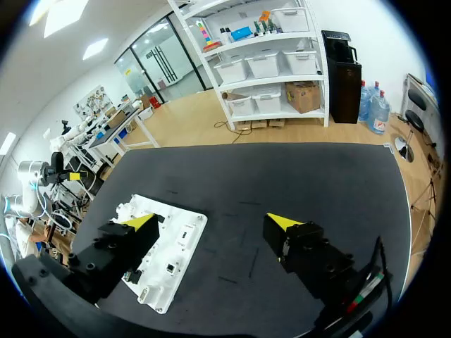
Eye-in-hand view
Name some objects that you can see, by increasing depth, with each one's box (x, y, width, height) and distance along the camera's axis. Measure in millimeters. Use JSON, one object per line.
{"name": "white plastic panel", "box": [113, 195, 94, 119], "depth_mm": 246}
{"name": "white storage bin", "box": [283, 48, 33, 27], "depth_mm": 840}
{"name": "white storage bin", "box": [245, 49, 35, 29], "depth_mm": 1005}
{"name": "white metal shelf", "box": [218, 69, 106, 23], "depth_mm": 1028}
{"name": "cardboard box", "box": [285, 81, 36, 32], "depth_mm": 1093}
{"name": "white storage bin", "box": [214, 56, 34, 28], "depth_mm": 1191}
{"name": "white storage bin", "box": [252, 85, 29, 29], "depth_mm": 1305}
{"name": "white metal shelf", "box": [231, 102, 94, 20], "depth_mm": 1340}
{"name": "cardboard box", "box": [269, 118, 16, 9], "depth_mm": 1457}
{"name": "white storage bin", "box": [228, 95, 28, 21], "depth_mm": 1488}
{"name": "cardboard box", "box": [252, 120, 16, 9], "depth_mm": 1555}
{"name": "cardboard box", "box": [108, 111, 18, 18], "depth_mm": 1621}
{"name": "cardboard box", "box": [235, 121, 17, 9], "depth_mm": 1671}
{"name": "cardboard box", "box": [105, 107, 11, 11], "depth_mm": 2841}
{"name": "red object", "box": [149, 96, 12, 12], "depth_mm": 3491}

